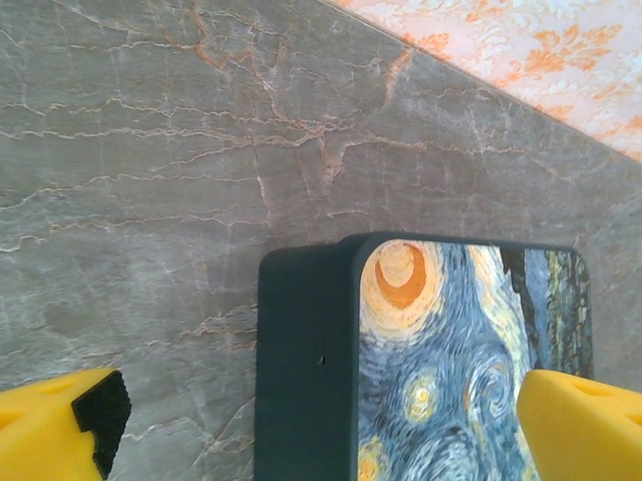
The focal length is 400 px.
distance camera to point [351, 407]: 107mm
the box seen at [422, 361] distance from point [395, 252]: 34mm
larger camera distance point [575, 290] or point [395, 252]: point [575, 290]
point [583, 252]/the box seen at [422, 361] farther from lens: point [583, 252]
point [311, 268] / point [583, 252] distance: 283mm
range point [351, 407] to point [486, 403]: 55mm
